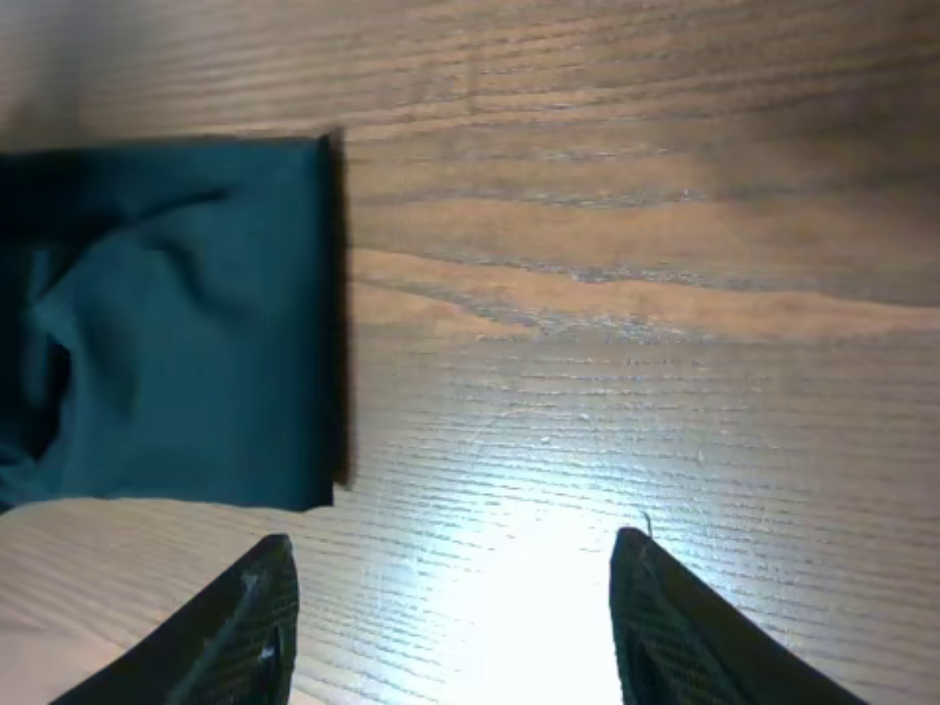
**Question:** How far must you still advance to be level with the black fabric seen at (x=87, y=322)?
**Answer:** roughly 0.223 meters

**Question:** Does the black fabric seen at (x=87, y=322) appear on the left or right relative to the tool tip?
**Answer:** left

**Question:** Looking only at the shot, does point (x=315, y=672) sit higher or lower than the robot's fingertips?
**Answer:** lower

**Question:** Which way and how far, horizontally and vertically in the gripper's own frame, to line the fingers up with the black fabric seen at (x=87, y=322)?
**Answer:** left 0.184 meters and down 0.049 meters

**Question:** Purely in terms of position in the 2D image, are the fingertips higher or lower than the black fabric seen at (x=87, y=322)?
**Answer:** lower

